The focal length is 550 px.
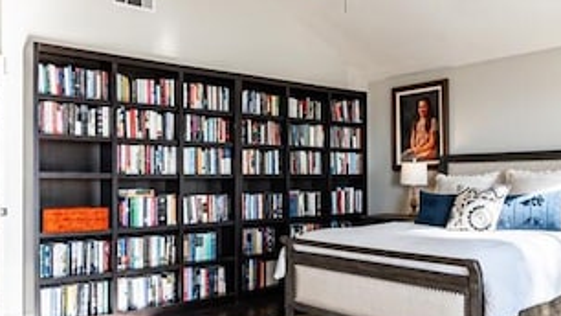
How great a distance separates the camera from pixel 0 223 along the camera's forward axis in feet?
12.9

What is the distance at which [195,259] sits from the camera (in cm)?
486

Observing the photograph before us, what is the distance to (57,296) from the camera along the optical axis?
408 centimetres

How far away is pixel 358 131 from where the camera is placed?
21.2ft

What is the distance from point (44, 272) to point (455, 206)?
3285 mm

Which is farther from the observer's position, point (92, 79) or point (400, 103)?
point (400, 103)

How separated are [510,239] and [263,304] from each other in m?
2.34

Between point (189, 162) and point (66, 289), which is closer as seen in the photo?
point (66, 289)

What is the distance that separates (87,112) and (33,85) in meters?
0.46

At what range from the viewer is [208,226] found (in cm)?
498

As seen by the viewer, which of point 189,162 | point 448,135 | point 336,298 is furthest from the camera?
point 448,135

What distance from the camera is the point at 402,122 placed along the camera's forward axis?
6.18 metres

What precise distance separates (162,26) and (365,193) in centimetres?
303

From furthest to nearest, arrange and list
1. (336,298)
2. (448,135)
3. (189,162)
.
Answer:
(448,135) > (189,162) > (336,298)

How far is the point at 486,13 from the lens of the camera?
501 centimetres

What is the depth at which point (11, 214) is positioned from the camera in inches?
157

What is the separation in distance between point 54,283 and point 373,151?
389cm

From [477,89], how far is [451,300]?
9.82 ft

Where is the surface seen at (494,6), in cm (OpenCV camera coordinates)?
(185, -130, 489)

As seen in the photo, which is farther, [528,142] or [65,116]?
[528,142]

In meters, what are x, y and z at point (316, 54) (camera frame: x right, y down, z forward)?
(0.39, -1.14, 6.20)

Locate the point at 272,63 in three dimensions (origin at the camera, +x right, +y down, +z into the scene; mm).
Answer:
(-93, -976, 5812)

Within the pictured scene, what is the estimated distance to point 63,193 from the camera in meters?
4.44
